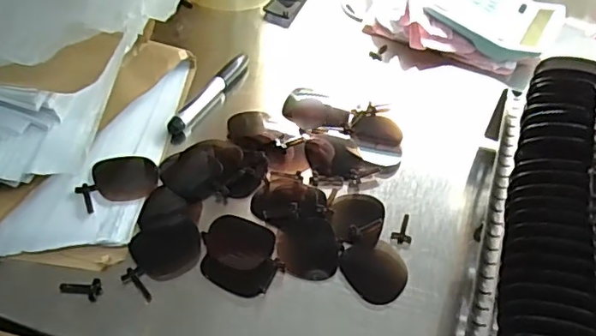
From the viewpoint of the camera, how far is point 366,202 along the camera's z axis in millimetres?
482

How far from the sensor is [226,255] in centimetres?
43.9

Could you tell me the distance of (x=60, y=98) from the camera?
0.46 metres

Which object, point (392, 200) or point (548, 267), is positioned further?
point (392, 200)

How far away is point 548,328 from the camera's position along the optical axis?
0.31 meters

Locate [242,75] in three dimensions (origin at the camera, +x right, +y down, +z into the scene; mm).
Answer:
(-60, -100, 603)

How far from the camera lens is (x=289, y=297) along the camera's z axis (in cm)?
42.1

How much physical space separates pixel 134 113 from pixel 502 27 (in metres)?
0.42

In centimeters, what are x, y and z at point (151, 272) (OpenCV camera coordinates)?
(-13.2, 9.4, 50.5)

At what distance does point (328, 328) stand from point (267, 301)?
0.163ft

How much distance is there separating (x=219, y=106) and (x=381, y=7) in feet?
0.78

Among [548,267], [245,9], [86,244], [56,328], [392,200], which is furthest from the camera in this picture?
[245,9]

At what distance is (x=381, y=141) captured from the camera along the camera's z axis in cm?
54.4

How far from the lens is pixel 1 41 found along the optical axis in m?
0.44

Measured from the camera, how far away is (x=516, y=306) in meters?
0.33

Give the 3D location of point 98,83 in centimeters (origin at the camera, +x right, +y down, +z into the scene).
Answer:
(-17.1, -7.3, 48.0)

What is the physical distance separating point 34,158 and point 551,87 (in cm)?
42.5

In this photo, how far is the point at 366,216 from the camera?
1.552ft

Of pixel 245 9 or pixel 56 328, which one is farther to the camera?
pixel 245 9

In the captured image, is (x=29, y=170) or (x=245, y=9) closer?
(x=29, y=170)

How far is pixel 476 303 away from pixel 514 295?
0.101 ft

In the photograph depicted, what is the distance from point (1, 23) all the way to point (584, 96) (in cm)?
47.5

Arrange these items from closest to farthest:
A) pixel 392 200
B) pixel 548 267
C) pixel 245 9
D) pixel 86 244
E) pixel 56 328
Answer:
1. pixel 548 267
2. pixel 56 328
3. pixel 86 244
4. pixel 392 200
5. pixel 245 9
